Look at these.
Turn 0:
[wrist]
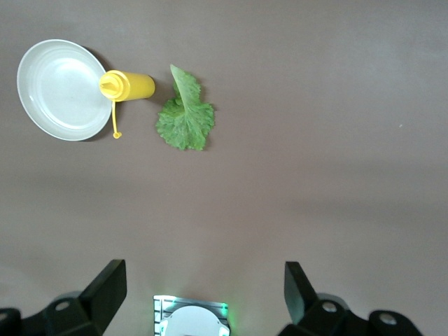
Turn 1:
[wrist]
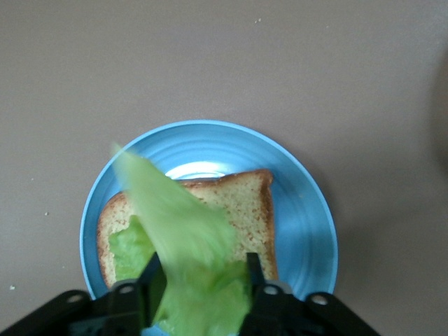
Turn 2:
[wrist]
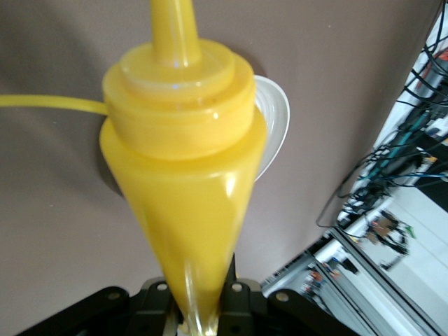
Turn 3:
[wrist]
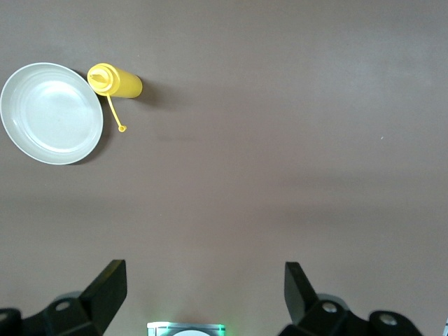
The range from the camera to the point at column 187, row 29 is 0.52 m.
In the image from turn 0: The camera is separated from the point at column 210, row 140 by 0.58 m.
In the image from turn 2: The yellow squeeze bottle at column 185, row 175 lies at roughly 0.09 m from the camera.
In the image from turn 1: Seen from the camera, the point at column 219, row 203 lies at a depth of 0.20 m.
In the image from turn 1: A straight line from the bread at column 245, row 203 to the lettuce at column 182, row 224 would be 0.06 m long.
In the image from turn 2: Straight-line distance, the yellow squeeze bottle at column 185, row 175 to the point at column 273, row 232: 0.67 m.
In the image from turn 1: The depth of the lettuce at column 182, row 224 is 0.15 m.
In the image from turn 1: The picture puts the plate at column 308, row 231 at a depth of 0.21 m.
